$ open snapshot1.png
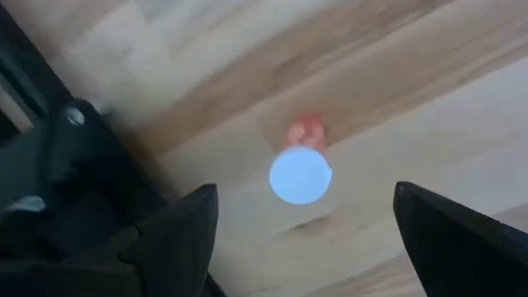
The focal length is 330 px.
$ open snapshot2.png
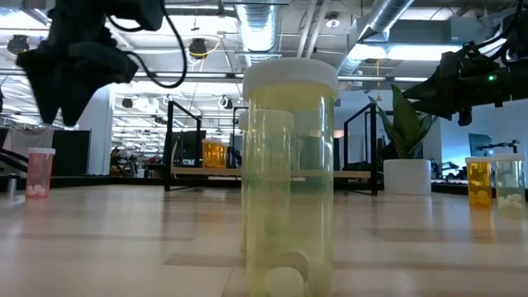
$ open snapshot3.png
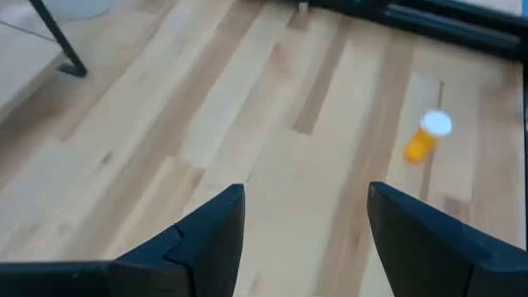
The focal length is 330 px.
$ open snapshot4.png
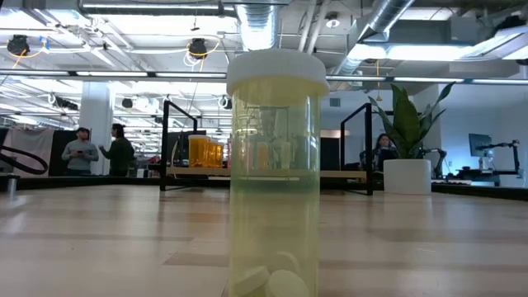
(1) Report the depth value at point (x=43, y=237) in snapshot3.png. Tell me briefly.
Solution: 31.1 cm from the camera.
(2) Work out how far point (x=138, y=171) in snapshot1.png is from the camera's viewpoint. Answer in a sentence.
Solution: It's 20.8 cm away.
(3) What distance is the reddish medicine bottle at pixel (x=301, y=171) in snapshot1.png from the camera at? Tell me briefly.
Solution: 13.6 cm.
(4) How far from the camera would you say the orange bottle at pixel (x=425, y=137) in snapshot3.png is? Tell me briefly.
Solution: Roughly 31.4 cm.
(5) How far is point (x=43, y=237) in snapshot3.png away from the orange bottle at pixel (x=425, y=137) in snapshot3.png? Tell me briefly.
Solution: About 37.4 cm.
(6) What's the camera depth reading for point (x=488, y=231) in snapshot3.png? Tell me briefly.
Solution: Estimated at 31.4 cm.
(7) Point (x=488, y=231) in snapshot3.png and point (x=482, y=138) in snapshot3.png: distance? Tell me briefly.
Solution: Close to 11.3 cm.
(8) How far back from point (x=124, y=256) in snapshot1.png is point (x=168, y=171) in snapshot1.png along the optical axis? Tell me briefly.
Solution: 16.5 cm.
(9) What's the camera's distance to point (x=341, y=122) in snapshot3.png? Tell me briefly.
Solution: 37.9 cm, roughly.
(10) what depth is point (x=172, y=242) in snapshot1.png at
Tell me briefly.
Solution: Close to 7.2 cm.
